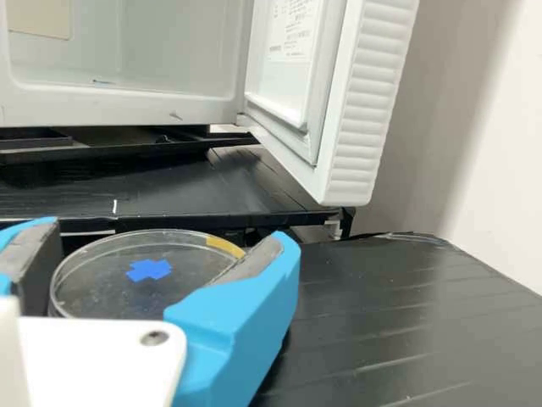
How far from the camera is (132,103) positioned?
0.396 meters

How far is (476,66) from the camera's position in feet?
0.919

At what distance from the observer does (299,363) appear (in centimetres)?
14.9

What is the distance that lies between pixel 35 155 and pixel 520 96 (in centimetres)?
35.7

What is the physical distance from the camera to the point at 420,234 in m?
0.290

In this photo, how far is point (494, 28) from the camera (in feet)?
0.873

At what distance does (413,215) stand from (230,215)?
168 mm

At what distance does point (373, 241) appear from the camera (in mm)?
270

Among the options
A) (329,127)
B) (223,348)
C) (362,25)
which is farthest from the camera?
(329,127)

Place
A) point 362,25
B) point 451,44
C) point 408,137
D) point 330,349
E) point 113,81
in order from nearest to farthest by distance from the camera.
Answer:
point 330,349, point 362,25, point 451,44, point 408,137, point 113,81

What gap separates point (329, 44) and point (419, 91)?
0.141 meters

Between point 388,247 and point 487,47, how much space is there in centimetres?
16.3

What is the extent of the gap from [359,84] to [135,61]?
514mm

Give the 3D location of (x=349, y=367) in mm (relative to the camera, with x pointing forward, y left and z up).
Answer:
(151, -31, -67)

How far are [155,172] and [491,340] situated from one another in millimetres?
318

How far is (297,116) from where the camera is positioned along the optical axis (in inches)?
11.05

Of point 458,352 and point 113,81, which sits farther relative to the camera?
point 113,81

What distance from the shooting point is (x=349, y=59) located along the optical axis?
0.687 feet

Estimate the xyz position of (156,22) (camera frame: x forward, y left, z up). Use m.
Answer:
(0.574, 0.181, 0.278)

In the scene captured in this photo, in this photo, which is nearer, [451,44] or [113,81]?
[451,44]

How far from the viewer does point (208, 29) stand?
516 millimetres

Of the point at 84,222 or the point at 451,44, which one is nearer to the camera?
the point at 84,222

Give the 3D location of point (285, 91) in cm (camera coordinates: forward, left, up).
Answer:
(33.2, -1.1, 10.0)
